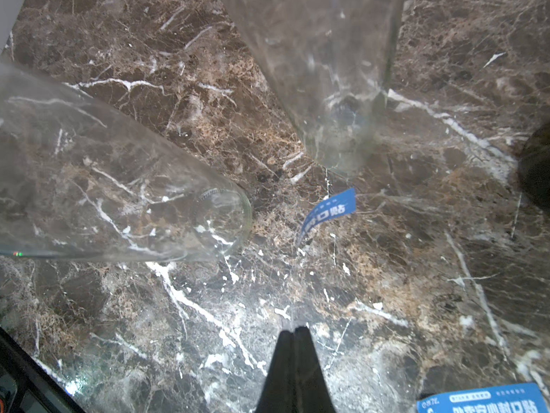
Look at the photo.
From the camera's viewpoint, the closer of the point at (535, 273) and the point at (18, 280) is the point at (535, 273).
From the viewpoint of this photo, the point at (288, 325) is 207mm away.
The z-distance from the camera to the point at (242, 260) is 231mm.
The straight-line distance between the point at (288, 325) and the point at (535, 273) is 188mm.
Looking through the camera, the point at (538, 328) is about 147mm away.
